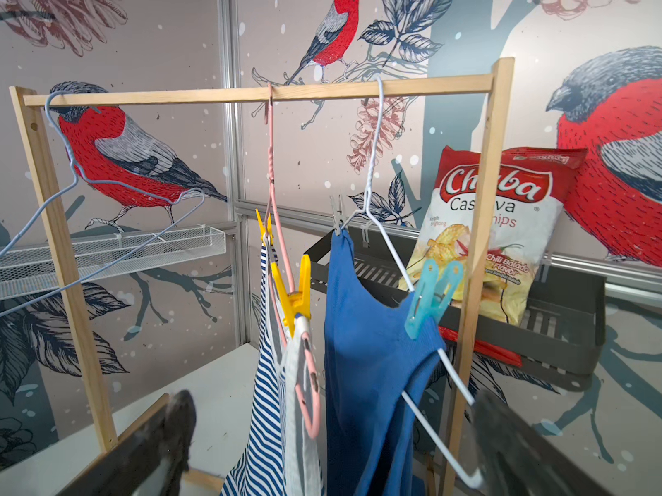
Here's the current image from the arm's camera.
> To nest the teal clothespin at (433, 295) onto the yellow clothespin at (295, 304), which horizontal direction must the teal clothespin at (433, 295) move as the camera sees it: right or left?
Left.
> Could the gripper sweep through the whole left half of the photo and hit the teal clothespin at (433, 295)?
No.
